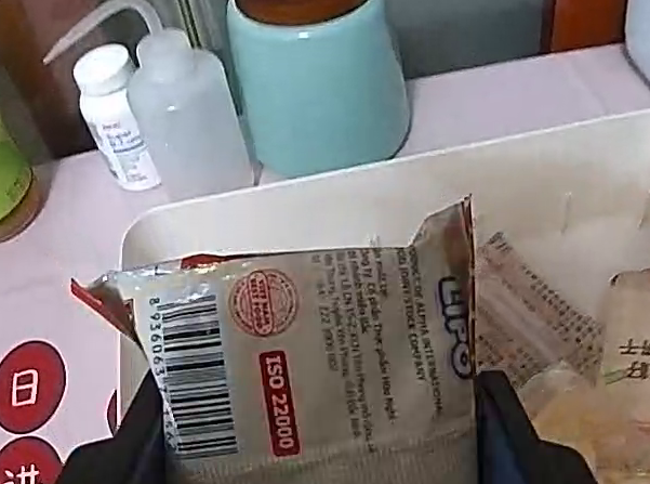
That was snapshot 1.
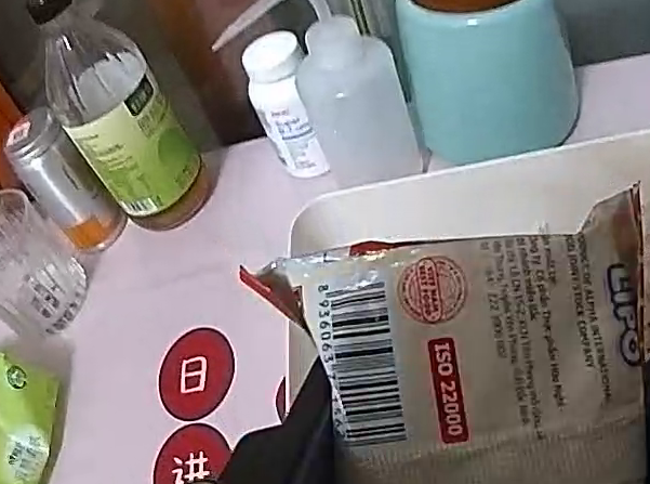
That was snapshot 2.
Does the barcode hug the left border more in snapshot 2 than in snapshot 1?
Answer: no
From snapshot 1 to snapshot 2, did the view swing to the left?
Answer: yes
